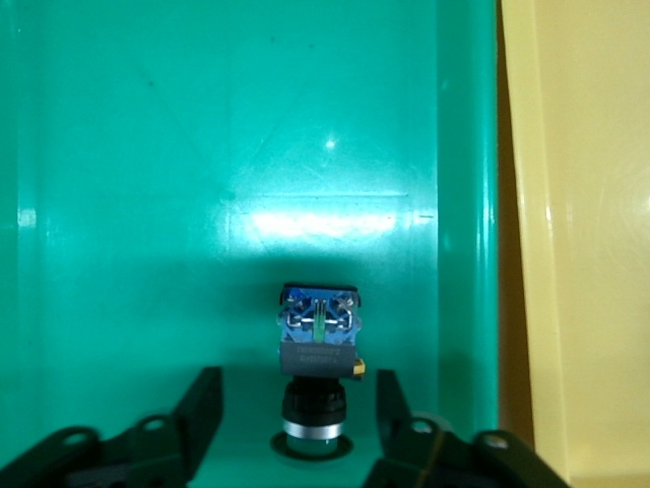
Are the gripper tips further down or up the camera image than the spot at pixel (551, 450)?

up

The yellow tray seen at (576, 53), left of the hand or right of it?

right

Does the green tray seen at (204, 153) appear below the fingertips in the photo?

no

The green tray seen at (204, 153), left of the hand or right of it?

left

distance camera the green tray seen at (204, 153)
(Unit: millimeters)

198

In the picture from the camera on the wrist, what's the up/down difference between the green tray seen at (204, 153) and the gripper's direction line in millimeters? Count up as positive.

102

